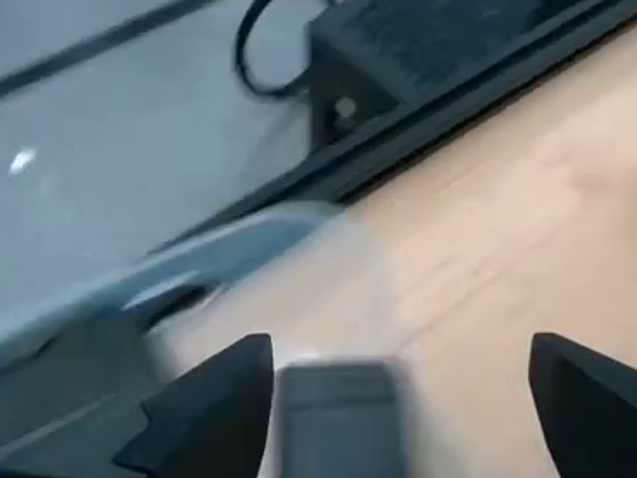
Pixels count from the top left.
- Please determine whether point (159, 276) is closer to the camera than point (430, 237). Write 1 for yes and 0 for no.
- 1
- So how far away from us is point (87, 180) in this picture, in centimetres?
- Roughly 125.5 cm
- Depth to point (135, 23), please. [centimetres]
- Roughly 149.8 cm
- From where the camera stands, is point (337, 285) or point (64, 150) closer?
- Point (337, 285)
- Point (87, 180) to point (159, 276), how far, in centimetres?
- Roughly 115.3 cm
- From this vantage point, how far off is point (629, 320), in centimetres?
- Roughly 21.9 cm
